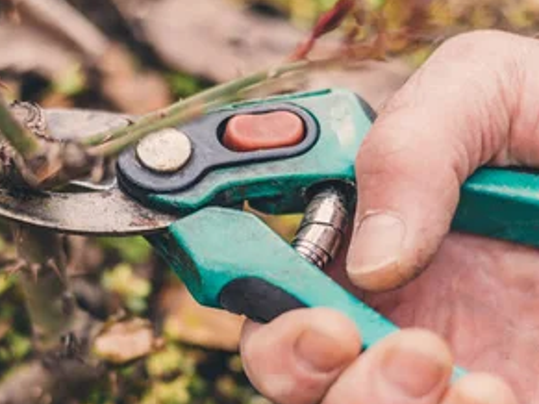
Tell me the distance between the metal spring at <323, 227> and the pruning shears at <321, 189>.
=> 0.6 inches
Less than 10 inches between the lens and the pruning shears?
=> No
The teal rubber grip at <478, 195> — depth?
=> 16.8 inches
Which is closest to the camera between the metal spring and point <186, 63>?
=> The metal spring
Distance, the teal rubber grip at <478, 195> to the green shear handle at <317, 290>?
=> 2.7 inches
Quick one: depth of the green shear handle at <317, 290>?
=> 15.3 inches
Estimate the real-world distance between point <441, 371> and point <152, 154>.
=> 3.9 inches
